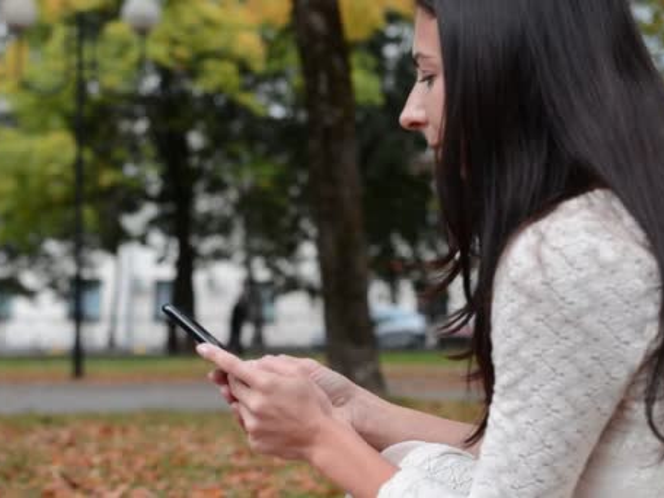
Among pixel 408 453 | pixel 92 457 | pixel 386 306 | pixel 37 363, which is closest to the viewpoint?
pixel 408 453

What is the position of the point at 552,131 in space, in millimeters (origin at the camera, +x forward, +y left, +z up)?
(1879, -328, 174)

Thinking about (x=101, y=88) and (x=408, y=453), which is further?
(x=101, y=88)

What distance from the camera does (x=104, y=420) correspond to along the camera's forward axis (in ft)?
36.5

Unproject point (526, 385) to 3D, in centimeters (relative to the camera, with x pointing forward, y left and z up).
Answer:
(177, -27, -19)

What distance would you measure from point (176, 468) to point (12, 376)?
50.3ft

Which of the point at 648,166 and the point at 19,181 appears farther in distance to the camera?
the point at 19,181

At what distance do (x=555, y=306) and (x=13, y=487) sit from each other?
498cm

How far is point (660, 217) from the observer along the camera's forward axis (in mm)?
1822

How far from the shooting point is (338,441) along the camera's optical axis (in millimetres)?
2034

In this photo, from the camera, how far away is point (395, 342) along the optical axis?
44768mm

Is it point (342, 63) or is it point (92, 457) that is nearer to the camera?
point (92, 457)

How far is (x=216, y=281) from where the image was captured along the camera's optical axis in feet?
152

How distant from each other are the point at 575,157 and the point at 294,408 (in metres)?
0.59

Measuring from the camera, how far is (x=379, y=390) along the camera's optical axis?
12.1 metres

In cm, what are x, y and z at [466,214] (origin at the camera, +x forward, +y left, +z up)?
(207, -22, 6)

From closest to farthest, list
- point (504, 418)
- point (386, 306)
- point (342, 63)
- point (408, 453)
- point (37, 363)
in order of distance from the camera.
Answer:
point (504, 418) < point (408, 453) < point (342, 63) < point (37, 363) < point (386, 306)

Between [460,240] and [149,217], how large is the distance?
107ft

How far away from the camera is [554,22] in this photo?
189 cm

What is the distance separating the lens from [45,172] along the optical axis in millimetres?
29755

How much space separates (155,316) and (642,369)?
50467mm

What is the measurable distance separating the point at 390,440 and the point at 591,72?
107 centimetres

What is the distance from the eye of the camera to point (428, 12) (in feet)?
6.64
